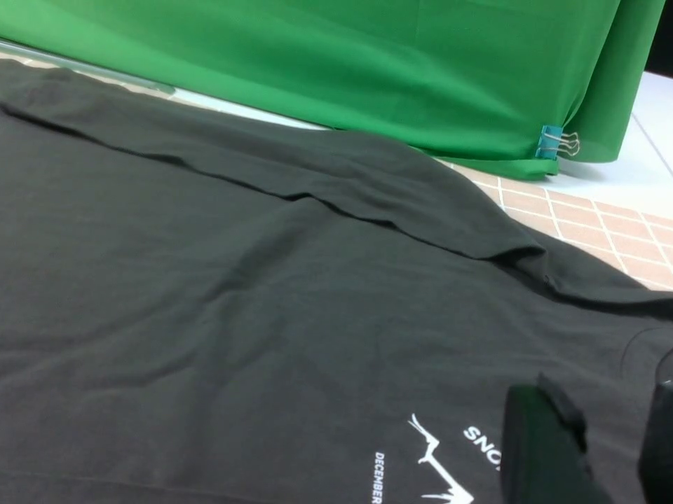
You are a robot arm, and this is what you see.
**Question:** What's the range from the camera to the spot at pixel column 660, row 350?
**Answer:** 0.423 m

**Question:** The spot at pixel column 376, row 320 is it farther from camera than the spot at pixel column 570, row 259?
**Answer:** nope

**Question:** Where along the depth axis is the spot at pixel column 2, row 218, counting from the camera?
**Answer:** 0.416 m

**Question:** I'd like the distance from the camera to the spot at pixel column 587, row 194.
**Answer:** 0.633 m

